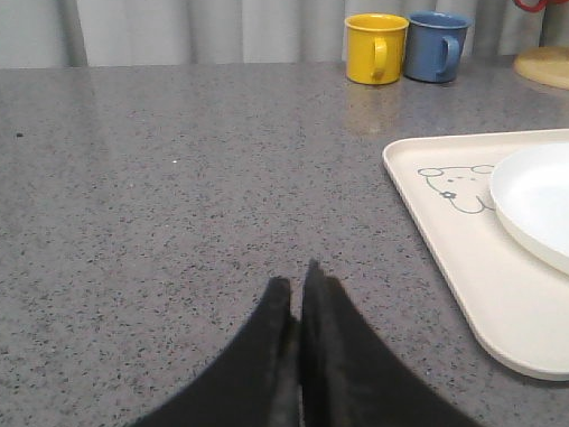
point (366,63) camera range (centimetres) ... 64.7
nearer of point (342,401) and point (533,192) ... point (342,401)
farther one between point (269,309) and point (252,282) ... point (252,282)
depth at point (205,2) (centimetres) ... 70.9
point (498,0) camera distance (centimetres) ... 73.7
